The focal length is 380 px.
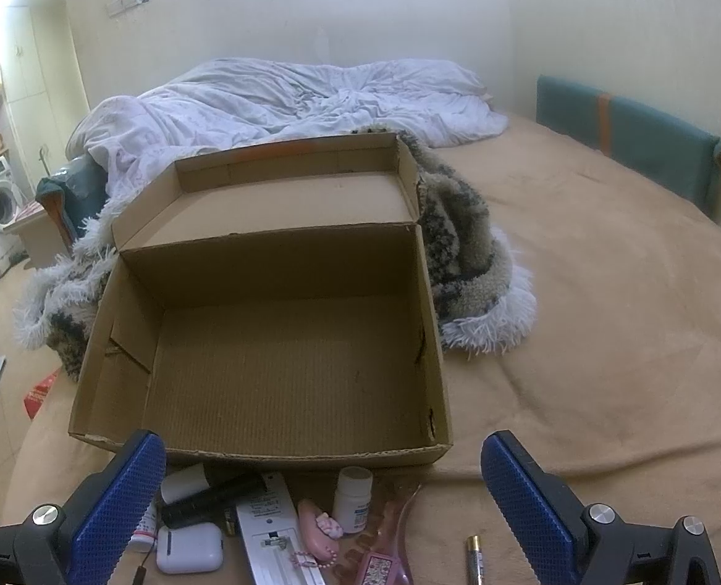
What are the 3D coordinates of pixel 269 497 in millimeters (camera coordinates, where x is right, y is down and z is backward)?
(-67, 154, -251)

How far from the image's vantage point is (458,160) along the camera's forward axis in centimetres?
95.8

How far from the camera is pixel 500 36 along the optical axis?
1467 mm

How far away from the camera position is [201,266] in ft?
1.104

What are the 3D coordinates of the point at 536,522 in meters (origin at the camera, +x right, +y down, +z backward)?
(0.042, 0.051, -0.068)

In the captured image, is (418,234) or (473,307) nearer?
(418,234)

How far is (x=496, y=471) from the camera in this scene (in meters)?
0.093

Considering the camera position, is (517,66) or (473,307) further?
(517,66)

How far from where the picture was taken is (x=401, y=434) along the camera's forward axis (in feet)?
1.005

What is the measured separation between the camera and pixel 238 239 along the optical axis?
0.312m

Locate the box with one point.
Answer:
[260,448]

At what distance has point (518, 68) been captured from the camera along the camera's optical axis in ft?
5.021

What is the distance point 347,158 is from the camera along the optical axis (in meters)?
0.446

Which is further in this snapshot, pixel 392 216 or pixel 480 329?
pixel 480 329

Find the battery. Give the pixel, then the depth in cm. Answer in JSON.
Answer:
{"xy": [475, 562], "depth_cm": 20.9}

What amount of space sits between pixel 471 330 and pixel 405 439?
13.7cm

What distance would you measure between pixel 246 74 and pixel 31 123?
249.4 centimetres

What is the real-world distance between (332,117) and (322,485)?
104.6 centimetres

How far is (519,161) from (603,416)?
0.842 metres
